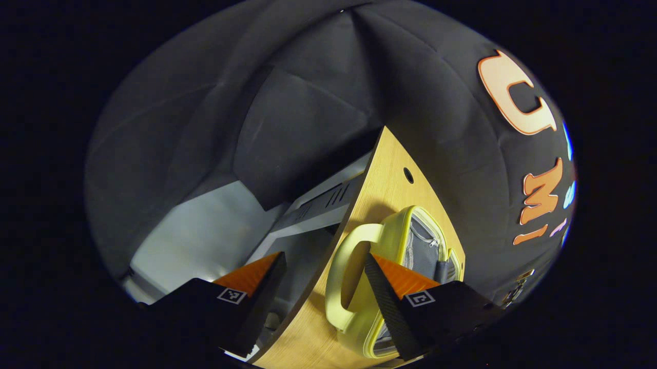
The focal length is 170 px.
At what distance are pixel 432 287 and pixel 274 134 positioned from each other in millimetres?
671

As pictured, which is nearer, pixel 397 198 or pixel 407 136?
pixel 397 198

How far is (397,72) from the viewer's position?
340 mm

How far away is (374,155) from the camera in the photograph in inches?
14.56

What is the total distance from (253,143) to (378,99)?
53.0 cm

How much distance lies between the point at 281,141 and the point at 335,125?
23.2 centimetres

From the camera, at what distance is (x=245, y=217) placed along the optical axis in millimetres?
1000

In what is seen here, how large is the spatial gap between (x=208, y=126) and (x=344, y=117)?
0.466 m

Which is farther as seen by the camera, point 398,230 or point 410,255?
point 410,255

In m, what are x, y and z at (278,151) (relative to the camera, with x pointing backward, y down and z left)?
(-0.676, -0.175, 0.214)

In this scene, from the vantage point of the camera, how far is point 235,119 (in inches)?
18.80

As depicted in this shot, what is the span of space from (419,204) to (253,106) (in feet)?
2.192

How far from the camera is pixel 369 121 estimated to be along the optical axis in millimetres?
535

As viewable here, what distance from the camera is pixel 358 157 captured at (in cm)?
69.6

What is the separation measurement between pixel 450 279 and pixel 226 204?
1.235 metres

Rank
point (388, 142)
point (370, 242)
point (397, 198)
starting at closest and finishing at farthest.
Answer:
point (370, 242) < point (397, 198) < point (388, 142)

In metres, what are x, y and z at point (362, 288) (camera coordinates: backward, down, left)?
(-0.152, 0.133, -0.040)

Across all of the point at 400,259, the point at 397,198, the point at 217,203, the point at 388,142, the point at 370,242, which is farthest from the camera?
the point at 217,203

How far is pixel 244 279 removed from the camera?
0.085 metres

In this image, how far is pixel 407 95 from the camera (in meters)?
0.388

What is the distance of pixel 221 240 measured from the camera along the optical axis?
83.4cm

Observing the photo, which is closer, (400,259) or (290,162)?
(400,259)

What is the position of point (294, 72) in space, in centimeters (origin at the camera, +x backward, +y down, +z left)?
(-38.4, -40.8, 10.2)
